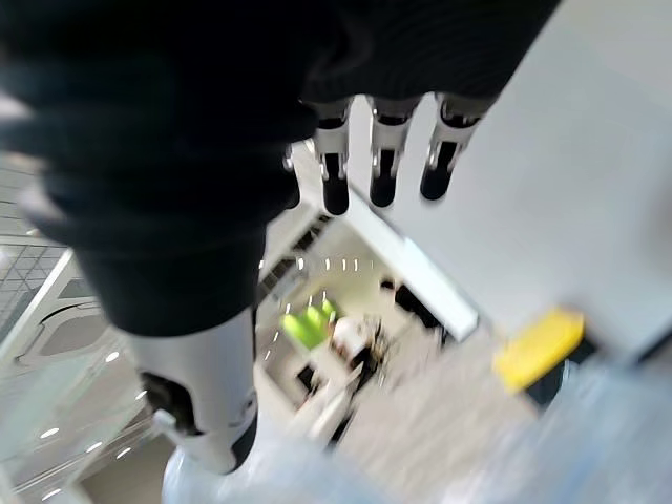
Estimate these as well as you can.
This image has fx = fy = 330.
Depth reading at point <99, 278>? Tell me briefly. -> The distance from the camera to point <99, 278> is 5.1 centimetres.
Depth reading at point <452, 62>? Tell me briefly. -> The distance from the camera to point <452, 62> is 5.2 centimetres.
Depth reading at point <277, 164>? Tell me briefly. -> The distance from the camera to point <277, 164> is 5.3 centimetres.
Depth reading at point <526, 383>? Tell me briefly. -> The distance from the camera to point <526, 383> is 106.2 centimetres.
Depth reading at point <109, 272>? Tell me briefly. -> The distance from the camera to point <109, 272> is 5.0 centimetres.
Depth reading at point <177, 400>? Tell me briefly. -> The distance from the camera to point <177, 400> is 6.4 centimetres.
At what distance from the camera does point <465, 277> appear? Tell me briefly. -> In camera coordinates, point <465, 277> has a depth of 141.8 centimetres.
